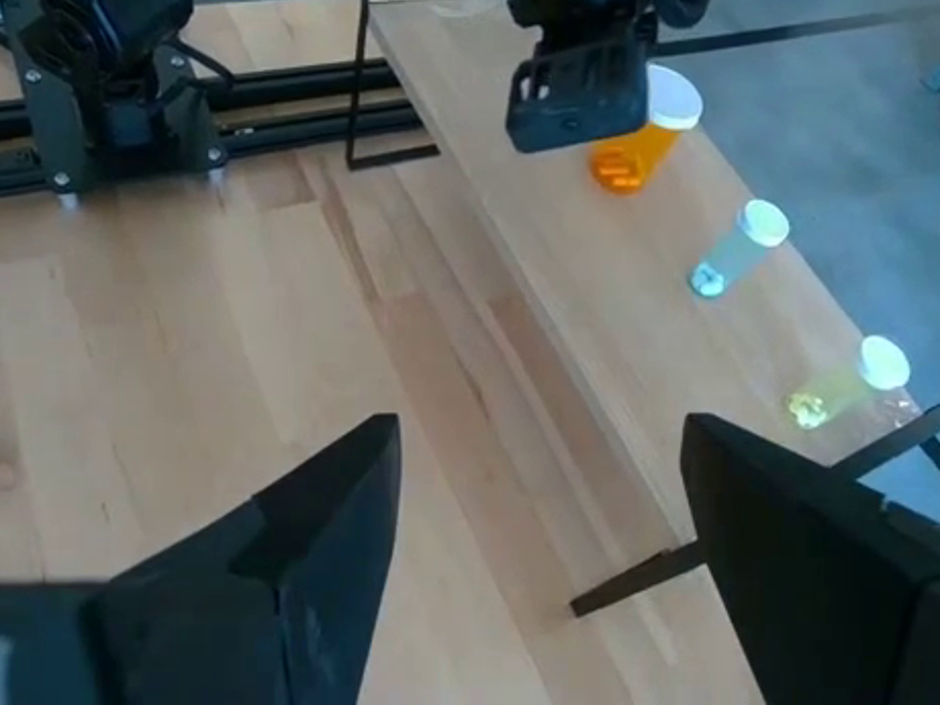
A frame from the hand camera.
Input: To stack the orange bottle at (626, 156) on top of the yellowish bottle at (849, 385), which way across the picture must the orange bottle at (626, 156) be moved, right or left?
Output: right
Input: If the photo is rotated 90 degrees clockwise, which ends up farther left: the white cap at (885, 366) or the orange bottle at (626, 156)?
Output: the white cap
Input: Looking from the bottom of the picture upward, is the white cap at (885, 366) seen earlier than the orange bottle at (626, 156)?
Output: yes
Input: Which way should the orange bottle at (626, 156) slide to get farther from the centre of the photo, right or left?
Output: right
